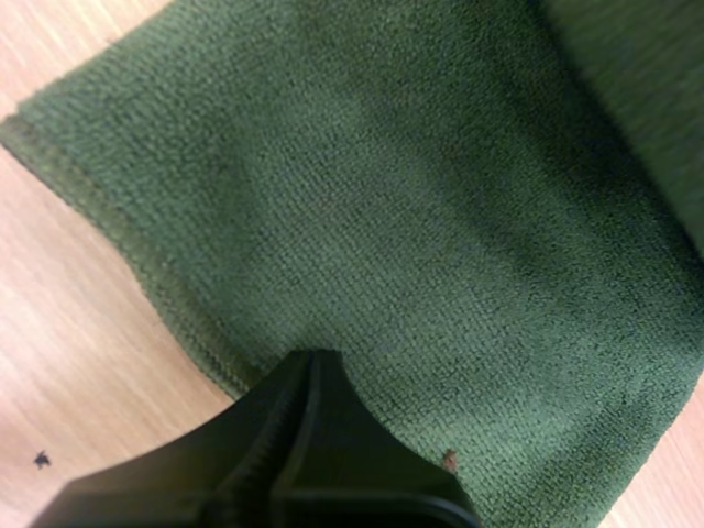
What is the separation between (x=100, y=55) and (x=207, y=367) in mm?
76

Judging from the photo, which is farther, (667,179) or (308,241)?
(667,179)

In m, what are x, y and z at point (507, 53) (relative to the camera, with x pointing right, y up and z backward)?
(0.046, 0.064, -0.131)

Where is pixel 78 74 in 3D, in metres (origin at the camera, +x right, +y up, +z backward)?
(-0.061, 0.041, -0.093)

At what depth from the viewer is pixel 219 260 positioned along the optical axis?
4.02 inches

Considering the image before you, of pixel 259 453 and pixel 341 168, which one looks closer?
pixel 259 453

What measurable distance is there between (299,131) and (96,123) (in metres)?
0.045

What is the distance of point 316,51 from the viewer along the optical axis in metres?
0.109

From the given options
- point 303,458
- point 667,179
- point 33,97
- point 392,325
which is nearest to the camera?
point 303,458

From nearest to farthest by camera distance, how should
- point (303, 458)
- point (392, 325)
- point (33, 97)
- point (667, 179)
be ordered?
1. point (303, 458)
2. point (33, 97)
3. point (392, 325)
4. point (667, 179)

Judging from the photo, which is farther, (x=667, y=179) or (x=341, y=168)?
(x=667, y=179)

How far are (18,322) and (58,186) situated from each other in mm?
32

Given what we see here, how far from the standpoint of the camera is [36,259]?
0.095m

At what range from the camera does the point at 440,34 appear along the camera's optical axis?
0.122 meters

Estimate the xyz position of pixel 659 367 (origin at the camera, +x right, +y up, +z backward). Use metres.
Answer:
(0.114, -0.040, -0.161)

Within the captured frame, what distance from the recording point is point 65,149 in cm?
9.0

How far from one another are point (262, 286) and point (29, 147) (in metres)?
0.058

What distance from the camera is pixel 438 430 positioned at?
4.93 inches

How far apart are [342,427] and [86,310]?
0.223 feet

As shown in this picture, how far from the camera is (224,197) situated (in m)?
0.103

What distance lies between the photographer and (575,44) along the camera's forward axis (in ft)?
0.447

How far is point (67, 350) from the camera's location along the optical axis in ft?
0.321
